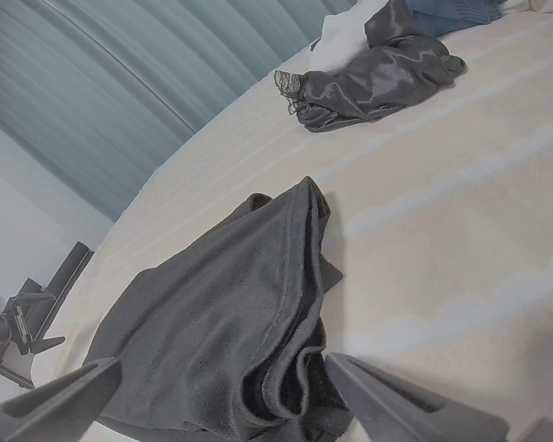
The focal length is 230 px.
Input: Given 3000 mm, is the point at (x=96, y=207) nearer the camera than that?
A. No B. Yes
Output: B.
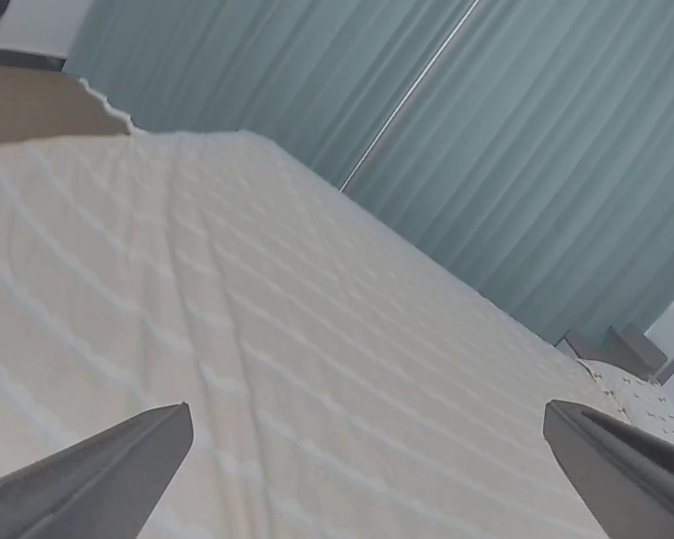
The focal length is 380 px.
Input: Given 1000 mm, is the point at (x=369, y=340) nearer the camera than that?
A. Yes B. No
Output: A.
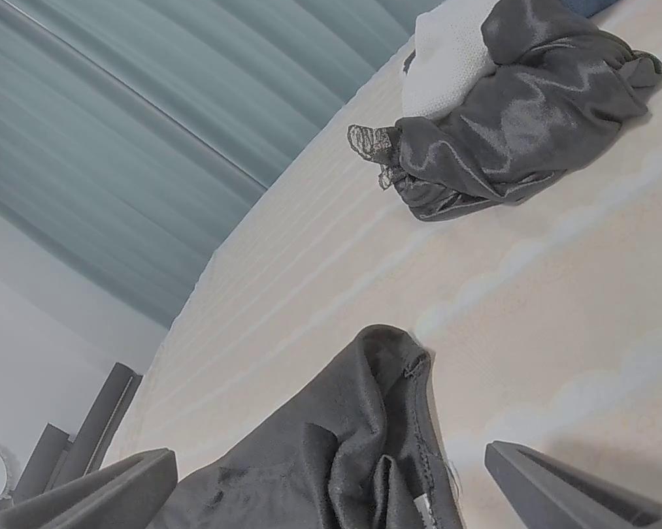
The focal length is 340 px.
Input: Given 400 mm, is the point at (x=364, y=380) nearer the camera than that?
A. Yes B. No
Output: A.
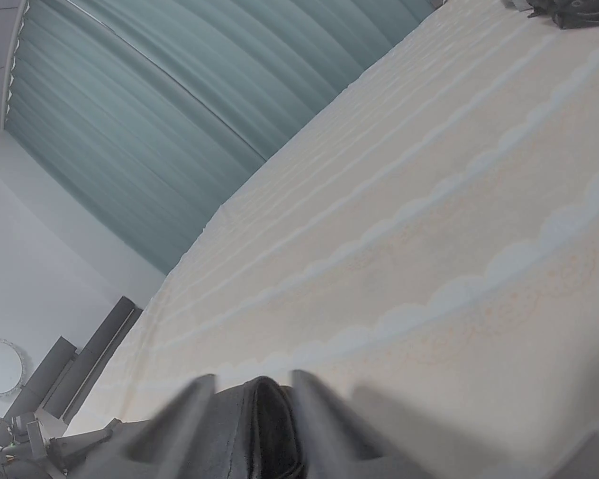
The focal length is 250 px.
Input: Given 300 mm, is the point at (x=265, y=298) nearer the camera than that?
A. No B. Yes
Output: B.
